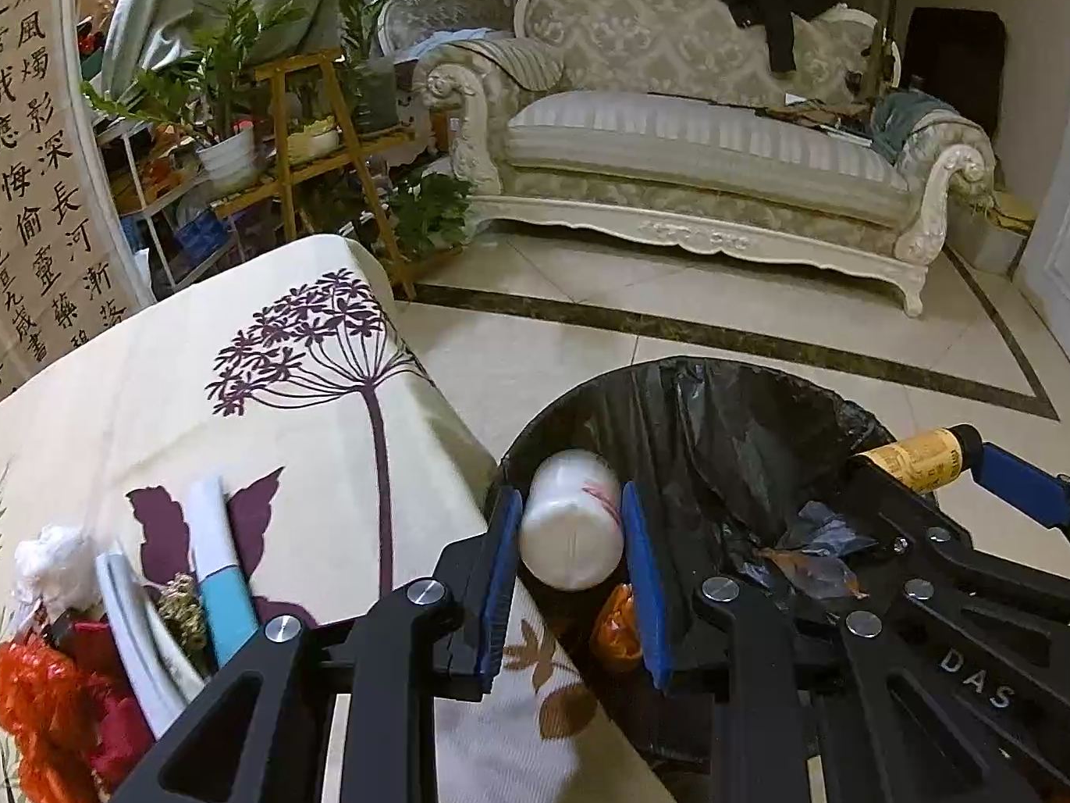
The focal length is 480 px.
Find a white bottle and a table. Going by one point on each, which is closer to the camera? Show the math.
White bottle: pixel (574, 530), depth ≈ 10.7 cm
Table: pixel (176, 389), depth ≈ 20.4 cm
Comparison: 10.7 < 20.4
Answer: white bottle
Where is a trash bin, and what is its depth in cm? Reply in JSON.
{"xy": [603, 380], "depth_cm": 32.4}
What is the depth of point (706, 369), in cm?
33.7
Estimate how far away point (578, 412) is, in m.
0.313
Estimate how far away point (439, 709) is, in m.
0.108
